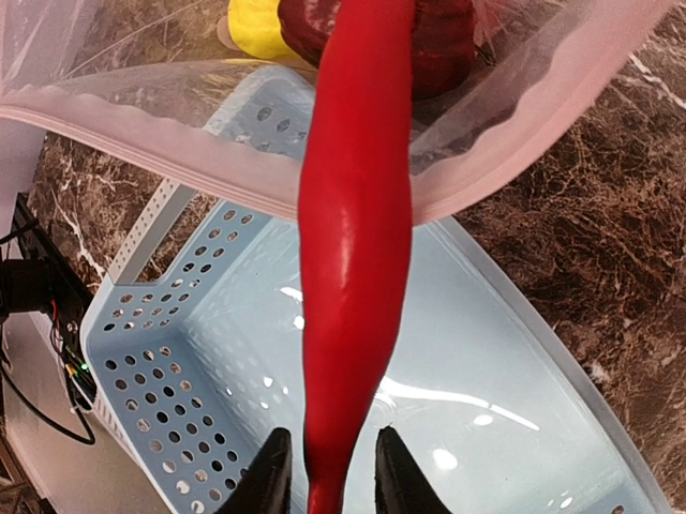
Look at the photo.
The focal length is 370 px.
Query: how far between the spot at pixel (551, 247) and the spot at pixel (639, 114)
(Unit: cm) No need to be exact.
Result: They're about 10 centimeters apart.
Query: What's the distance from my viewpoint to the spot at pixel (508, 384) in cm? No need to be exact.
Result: That's 17 centimeters.
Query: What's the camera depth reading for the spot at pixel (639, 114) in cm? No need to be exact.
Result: That's 14 centimeters.
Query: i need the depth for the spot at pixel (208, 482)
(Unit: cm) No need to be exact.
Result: The depth is 19 centimeters.
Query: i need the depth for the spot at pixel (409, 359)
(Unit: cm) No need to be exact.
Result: About 19 centimeters from the camera.
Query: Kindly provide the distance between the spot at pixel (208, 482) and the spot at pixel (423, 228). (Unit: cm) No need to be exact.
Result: About 20 centimeters, straight-line.
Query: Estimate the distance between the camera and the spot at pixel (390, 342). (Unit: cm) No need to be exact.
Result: 7 centimeters from the camera.
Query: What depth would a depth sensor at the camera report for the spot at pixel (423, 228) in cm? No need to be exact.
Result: Its depth is about 19 centimeters.
